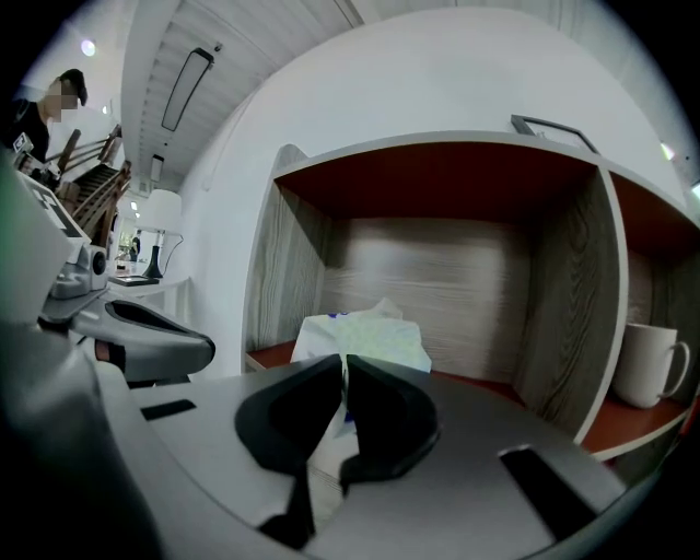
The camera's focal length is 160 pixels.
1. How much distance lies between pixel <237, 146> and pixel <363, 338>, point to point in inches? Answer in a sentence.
A string stretched from pixel <237, 146> to pixel <363, 338> would measure 41.8 inches.
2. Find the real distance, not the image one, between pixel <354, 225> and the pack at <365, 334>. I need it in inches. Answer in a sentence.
The straight-line distance between pixel <354, 225> and the pack at <365, 334> is 7.3 inches.
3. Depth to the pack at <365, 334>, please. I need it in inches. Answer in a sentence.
From the lens, the pack at <365, 334> is about 4.9 inches away.
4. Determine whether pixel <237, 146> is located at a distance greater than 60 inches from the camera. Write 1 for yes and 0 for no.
0
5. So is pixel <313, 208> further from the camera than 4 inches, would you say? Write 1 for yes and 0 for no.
1
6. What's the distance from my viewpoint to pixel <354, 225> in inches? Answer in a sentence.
The estimated depth of pixel <354, 225> from the camera is 10.3 inches.
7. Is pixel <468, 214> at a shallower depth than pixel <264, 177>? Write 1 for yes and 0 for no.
1
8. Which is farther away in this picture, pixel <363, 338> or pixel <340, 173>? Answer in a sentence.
From the camera's viewpoint, the farther of pixel <363, 338> and pixel <340, 173> is pixel <340, 173>.
